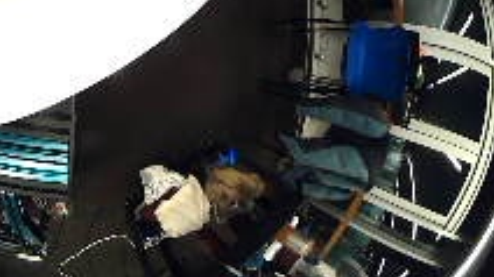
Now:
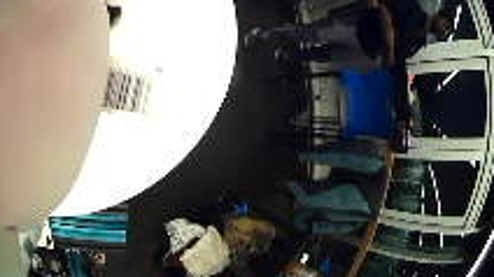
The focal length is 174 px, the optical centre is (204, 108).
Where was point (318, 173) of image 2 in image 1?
[310, 131]
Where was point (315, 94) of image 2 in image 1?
[315, 52]
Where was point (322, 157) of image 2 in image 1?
[324, 111]
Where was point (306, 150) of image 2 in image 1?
[305, 102]
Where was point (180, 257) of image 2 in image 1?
[155, 209]
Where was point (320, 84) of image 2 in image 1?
[321, 44]
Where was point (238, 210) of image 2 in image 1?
[223, 160]
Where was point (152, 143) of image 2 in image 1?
[104, 9]
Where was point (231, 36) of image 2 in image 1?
out of view
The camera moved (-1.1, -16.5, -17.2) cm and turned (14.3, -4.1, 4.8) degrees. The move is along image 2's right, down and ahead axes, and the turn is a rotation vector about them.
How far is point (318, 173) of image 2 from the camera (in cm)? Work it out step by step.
Same point in image 1: (310, 131)
Lens distortion: too large to triangulate
Estimated depth ≈ 214.8 cm
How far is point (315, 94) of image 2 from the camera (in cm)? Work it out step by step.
Same point in image 1: (315, 52)
Lens distortion: too large to triangulate
Estimated depth ≈ 217.2 cm
